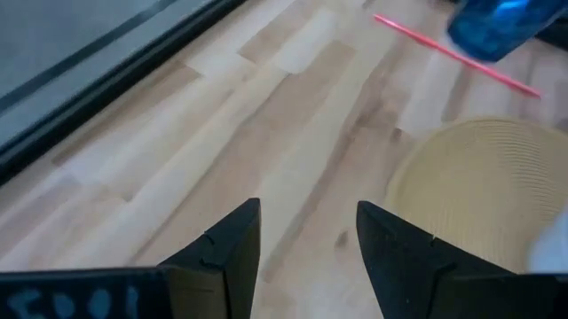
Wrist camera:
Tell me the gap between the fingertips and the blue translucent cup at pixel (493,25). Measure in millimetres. 259 millimetres
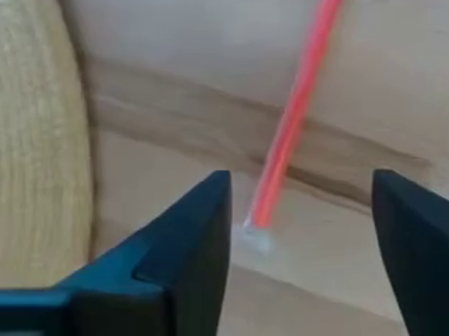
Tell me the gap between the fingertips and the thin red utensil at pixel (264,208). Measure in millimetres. 56 millimetres
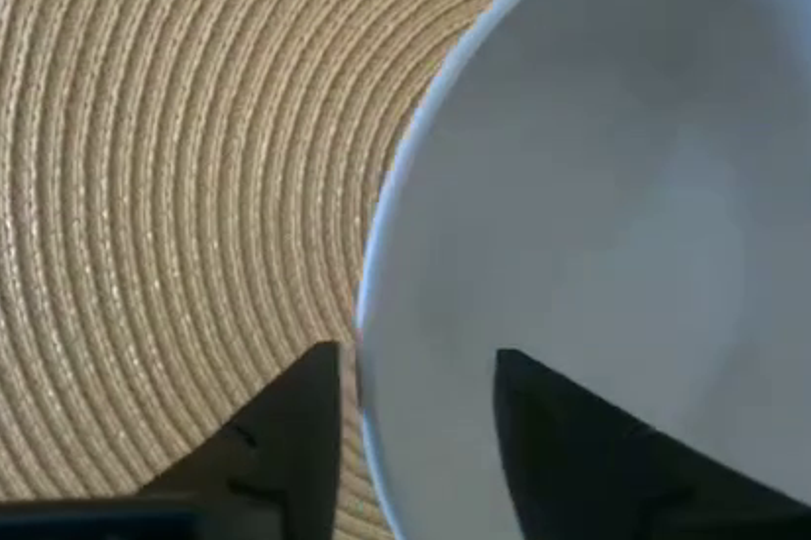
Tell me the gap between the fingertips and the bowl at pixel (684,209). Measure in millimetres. 130 millimetres
